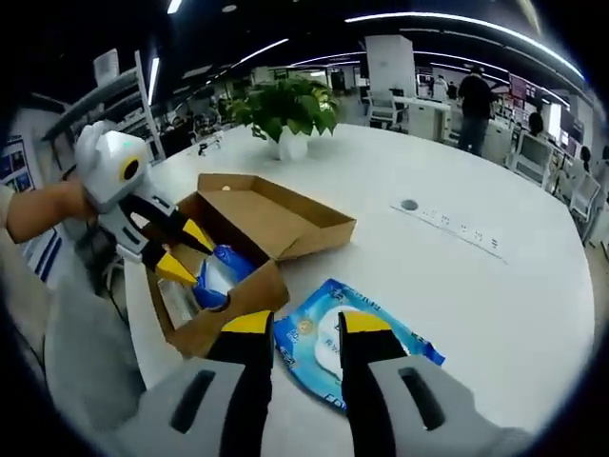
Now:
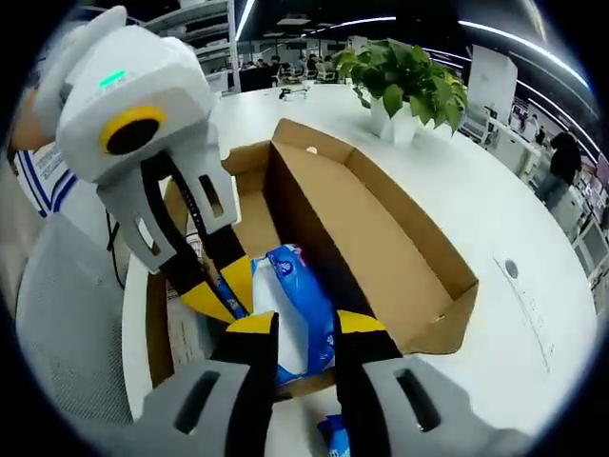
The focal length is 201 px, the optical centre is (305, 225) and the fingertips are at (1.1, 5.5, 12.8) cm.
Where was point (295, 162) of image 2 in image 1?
[216, 200]
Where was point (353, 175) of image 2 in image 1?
[259, 195]
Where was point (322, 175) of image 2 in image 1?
[236, 202]
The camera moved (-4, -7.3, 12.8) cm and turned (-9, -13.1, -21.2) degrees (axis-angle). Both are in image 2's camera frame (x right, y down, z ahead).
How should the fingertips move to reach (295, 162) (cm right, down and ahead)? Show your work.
Match in image 1: (216, 200)
Lens distortion: too large to triangulate
Depth: about 24.3 cm
Right of the camera: about -1.2 cm
Down from the camera: about -7.9 cm
Offset = (right, down, depth) - fingertips = (-1.2, -7.9, 24.3) - (1.1, 5.5, 12.8) = (-2.3, -13.4, 11.5) cm
Would closing now pinch that exact spot? no
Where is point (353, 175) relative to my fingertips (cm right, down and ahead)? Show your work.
Match in image 1: (259, 195)
Lens distortion: too large to triangulate
Depth: about 32.7 cm
Right of the camera: about 8.2 cm
Down from the camera: about -8.4 cm
Offset = (right, down, depth) - fingertips = (8.2, -8.4, 32.7) - (1.1, 5.5, 12.8) = (7.1, -13.9, 19.9) cm
Would closing now pinch that exact spot? no
